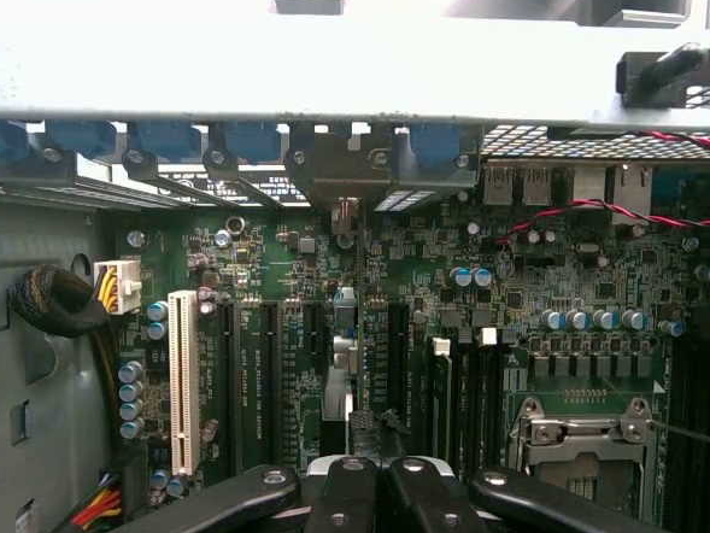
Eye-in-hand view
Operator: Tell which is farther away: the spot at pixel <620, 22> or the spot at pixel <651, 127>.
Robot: The spot at pixel <620, 22>.
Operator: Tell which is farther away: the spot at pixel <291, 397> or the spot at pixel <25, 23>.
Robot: The spot at pixel <291, 397>.
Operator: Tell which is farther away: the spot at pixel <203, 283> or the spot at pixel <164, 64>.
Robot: The spot at pixel <203, 283>.
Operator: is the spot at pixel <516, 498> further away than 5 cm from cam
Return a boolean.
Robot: True
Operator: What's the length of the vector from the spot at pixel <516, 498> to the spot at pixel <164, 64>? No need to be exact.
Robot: 10 cm.
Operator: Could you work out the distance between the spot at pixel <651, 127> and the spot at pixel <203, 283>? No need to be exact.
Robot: 19 cm.
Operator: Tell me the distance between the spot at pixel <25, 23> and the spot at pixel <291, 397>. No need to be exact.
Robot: 19 cm.
